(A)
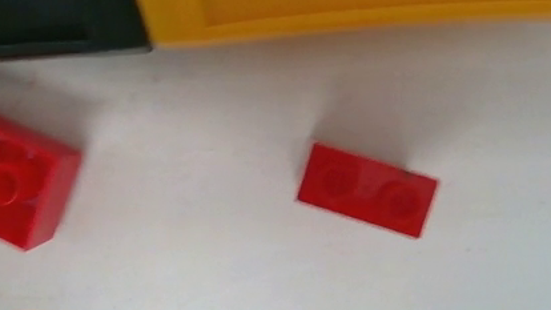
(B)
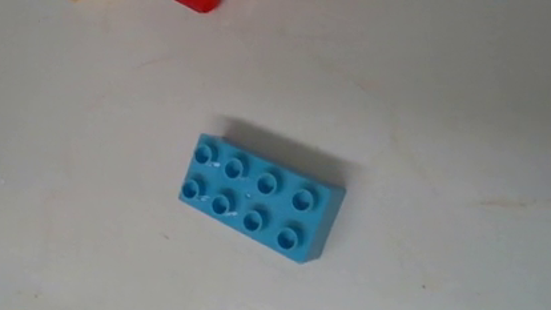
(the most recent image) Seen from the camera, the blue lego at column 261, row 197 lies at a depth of 21.1 cm.
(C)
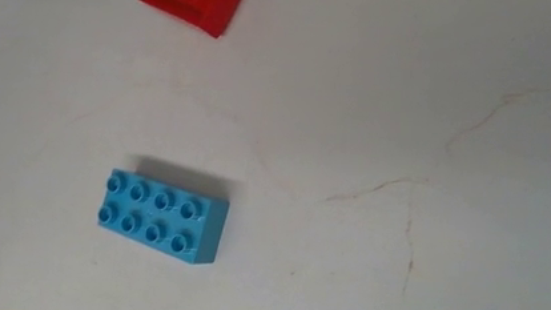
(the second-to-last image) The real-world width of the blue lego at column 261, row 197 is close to 3.1 cm.
